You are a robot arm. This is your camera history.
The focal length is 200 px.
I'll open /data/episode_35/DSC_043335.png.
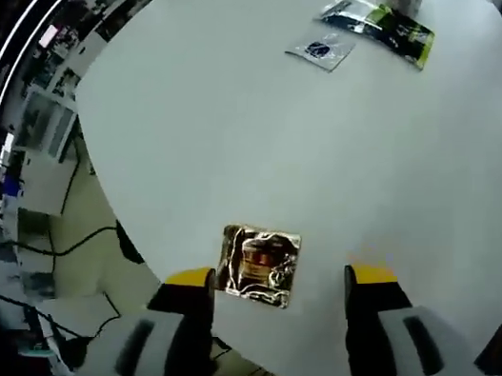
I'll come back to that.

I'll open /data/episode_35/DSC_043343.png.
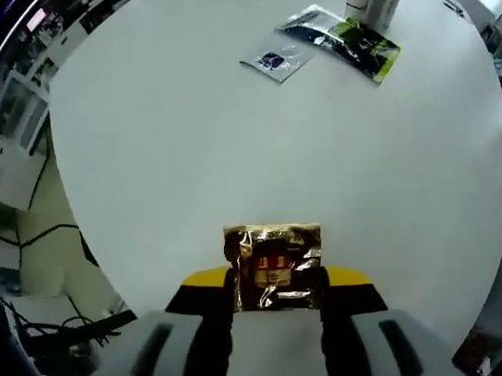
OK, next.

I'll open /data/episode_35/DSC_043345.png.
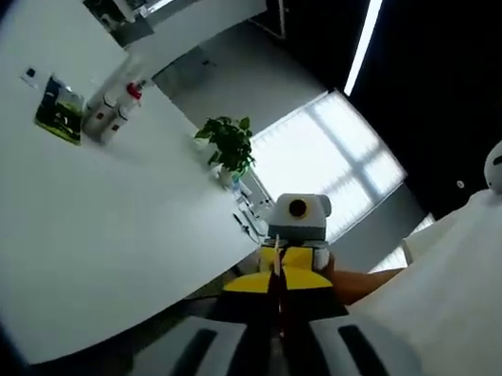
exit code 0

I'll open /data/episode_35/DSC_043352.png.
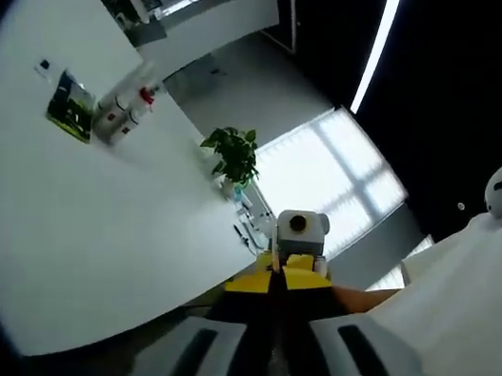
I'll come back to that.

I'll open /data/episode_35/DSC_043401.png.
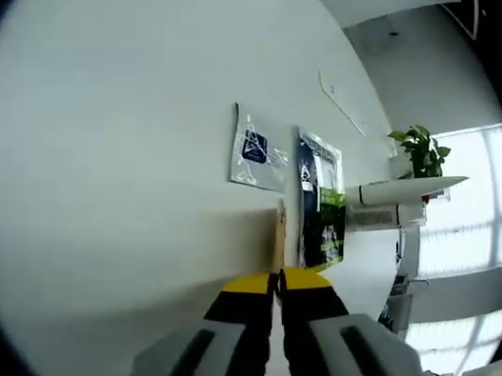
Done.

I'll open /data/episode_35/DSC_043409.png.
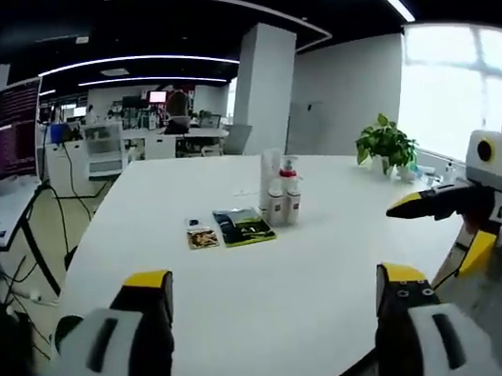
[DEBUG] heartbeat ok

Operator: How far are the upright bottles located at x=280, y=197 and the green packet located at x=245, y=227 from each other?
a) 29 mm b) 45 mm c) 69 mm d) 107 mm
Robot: d)
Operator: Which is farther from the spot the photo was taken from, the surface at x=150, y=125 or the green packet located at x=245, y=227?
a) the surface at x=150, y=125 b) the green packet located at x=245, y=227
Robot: a)
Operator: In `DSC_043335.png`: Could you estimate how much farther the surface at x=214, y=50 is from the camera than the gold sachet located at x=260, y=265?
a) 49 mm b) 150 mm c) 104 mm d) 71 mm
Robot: c)
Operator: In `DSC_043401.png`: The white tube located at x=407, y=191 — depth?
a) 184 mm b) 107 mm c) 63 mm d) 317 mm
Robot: a)
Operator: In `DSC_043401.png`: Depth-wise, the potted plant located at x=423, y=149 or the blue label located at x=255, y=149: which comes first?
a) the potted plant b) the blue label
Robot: b)
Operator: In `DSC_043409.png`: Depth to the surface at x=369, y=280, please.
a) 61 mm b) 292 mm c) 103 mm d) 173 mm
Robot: b)
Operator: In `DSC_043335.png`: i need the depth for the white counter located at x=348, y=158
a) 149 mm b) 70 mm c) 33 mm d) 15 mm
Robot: a)
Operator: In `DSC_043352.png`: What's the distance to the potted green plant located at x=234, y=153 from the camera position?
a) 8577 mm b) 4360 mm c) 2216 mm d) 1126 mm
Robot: d)
